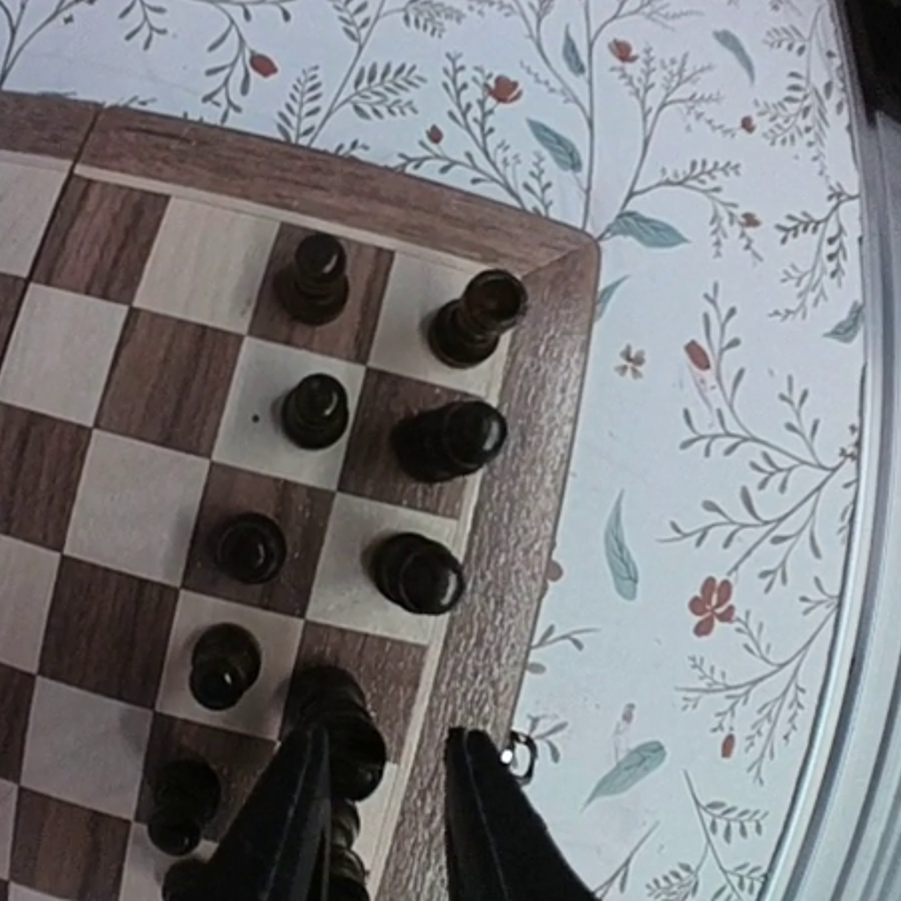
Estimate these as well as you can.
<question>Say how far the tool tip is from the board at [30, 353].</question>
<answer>Around 4.8in</answer>
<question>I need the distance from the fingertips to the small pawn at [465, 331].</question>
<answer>Around 3.5in</answer>
